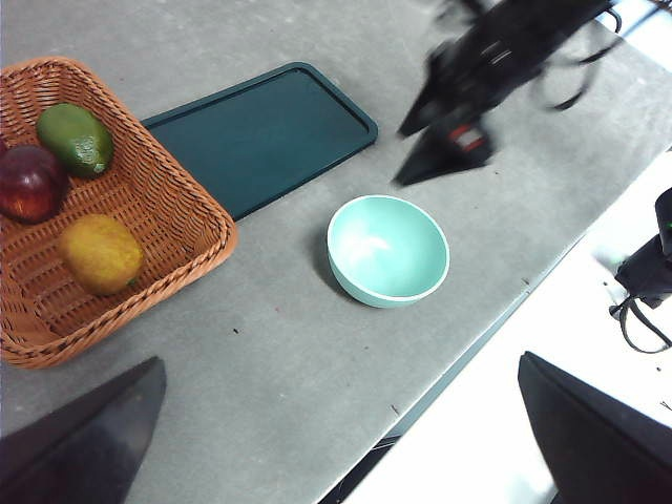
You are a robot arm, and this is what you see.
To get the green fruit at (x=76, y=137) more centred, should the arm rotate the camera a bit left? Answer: yes
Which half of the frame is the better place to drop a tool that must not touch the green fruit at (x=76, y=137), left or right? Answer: right
